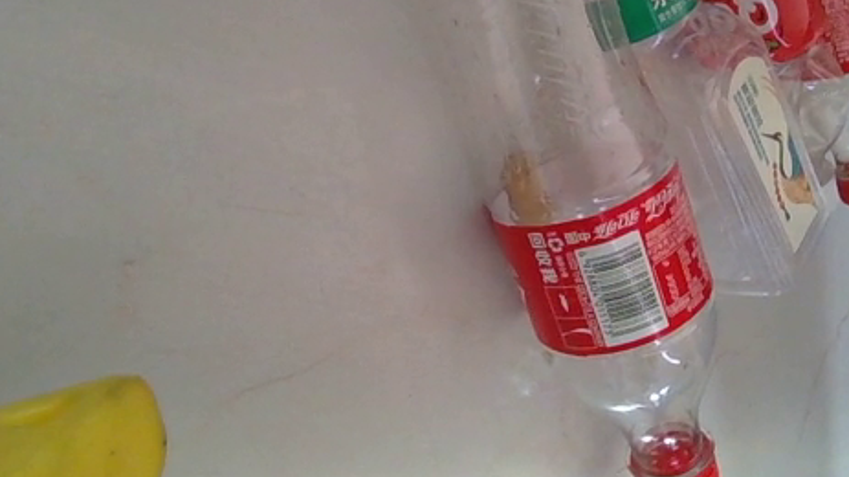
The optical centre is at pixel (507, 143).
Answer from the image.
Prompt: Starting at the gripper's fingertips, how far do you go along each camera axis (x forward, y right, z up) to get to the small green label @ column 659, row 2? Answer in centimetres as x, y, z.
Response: (15.2, 5.0, 8.3)

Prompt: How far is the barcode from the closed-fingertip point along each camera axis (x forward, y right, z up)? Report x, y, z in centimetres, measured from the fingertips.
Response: (11.7, 3.2, -0.6)

